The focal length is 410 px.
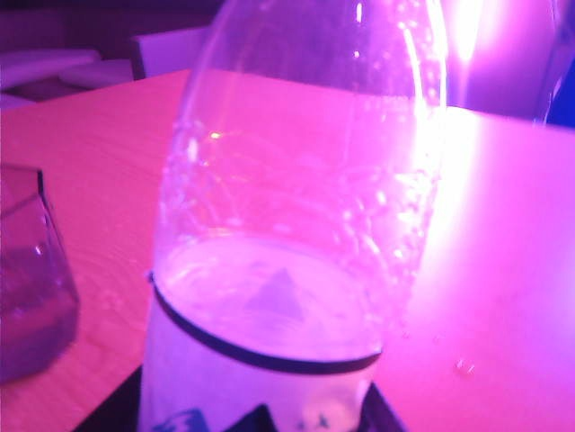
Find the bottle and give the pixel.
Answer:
[296, 225]

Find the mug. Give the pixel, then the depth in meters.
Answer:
(27, 279), 0.203 meters

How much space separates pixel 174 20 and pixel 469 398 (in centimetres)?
249.2

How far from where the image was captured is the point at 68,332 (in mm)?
254

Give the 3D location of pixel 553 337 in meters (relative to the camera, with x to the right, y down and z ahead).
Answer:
(0.164, 0.077, 0.257)

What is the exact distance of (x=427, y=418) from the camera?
21.0 centimetres

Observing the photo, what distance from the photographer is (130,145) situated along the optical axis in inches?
21.22

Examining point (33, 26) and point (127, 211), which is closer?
point (127, 211)

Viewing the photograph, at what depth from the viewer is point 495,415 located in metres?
0.212

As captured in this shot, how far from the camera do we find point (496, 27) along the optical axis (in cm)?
107.3

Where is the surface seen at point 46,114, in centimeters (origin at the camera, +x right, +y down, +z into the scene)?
(-39.2, -15.9, 65.3)

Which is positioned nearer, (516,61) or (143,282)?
(143,282)

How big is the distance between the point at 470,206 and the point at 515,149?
0.590 ft

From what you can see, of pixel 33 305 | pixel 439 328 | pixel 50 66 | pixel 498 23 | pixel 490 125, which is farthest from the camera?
pixel 50 66

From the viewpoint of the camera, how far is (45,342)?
24.2 centimetres

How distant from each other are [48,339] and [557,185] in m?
0.478

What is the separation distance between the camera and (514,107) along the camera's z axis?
112.4 centimetres

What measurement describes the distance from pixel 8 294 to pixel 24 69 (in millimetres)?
2312

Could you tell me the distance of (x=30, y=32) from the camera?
7.926 ft
